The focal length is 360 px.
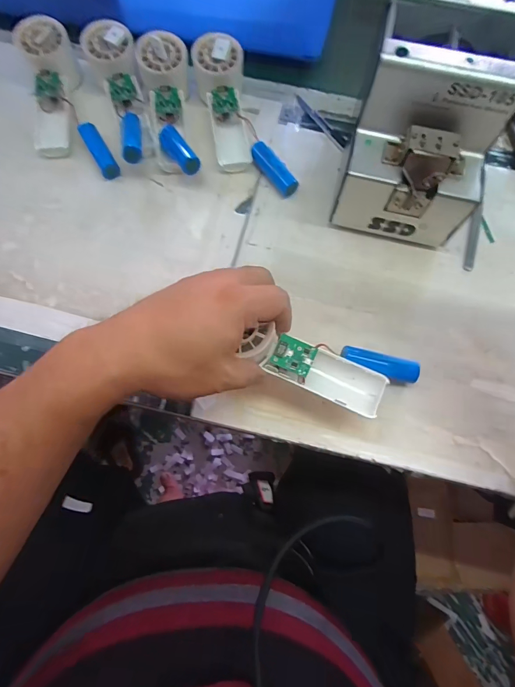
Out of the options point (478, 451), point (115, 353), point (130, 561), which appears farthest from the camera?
point (130, 561)

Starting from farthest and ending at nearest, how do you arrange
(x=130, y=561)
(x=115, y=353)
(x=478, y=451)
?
(x=130, y=561), (x=478, y=451), (x=115, y=353)

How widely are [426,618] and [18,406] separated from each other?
866mm

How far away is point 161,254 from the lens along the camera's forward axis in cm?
39.4

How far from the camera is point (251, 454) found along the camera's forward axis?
99.9 cm

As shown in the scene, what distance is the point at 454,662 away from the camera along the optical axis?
2.648 ft

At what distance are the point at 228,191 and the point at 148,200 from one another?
3.60 inches

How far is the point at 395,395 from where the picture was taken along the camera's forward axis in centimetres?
35.0

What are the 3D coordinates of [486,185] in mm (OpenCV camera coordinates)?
(273, -189, 432)

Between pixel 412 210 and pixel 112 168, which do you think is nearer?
pixel 412 210

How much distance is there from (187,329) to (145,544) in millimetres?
287

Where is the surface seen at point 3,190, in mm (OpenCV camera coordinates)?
(-288, -173, 410)

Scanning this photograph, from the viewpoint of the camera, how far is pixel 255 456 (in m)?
0.993

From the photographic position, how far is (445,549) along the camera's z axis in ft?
2.434

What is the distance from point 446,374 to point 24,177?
19.99 inches

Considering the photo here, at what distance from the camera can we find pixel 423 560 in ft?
2.396

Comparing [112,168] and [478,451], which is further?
[112,168]

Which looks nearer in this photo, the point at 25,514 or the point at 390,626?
the point at 25,514

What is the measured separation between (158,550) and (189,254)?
1.039 ft

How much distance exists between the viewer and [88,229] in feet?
1.311

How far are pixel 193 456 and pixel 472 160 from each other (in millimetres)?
904

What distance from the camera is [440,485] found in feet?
2.529

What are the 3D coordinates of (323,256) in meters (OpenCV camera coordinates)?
(0.072, -0.095, 0.394)
